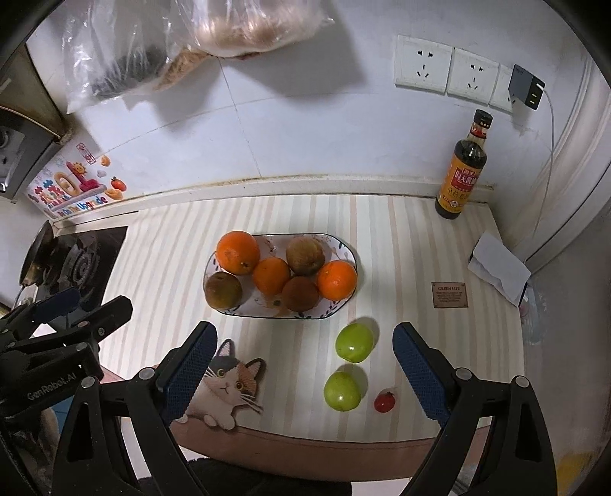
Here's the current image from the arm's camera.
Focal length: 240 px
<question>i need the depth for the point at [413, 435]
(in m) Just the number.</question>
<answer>0.264</answer>
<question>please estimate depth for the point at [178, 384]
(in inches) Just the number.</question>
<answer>2.7</answer>
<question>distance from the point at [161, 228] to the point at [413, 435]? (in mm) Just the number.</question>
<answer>704</answer>
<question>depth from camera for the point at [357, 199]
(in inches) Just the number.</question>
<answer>19.1</answer>
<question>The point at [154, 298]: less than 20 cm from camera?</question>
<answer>No</answer>
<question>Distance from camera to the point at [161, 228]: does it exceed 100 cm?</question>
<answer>No</answer>
